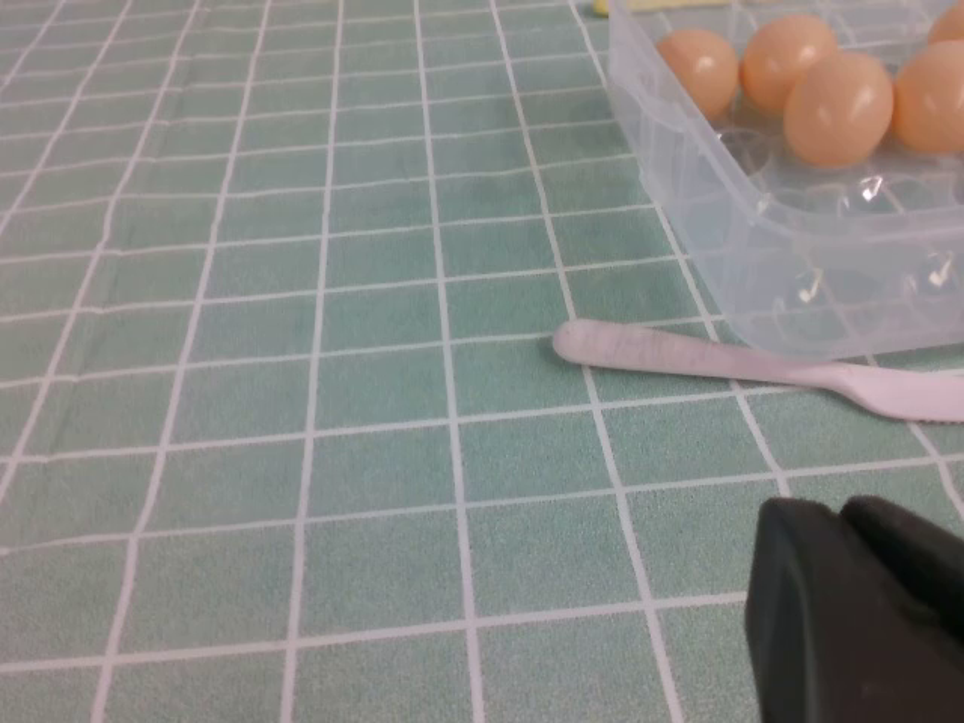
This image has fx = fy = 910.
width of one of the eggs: 44 mm
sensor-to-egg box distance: 295 mm
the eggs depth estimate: 377 mm
